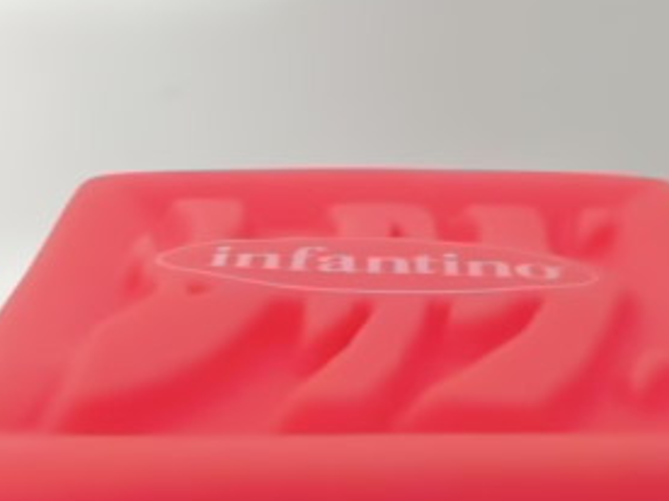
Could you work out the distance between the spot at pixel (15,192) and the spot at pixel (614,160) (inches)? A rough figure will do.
4
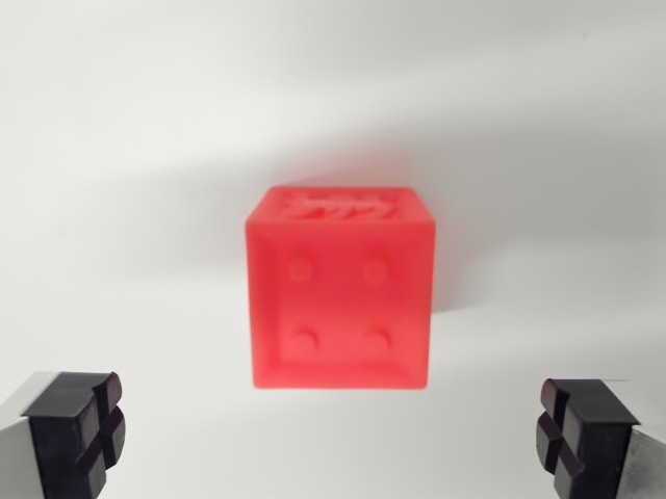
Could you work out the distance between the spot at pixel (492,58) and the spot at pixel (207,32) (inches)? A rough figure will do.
4
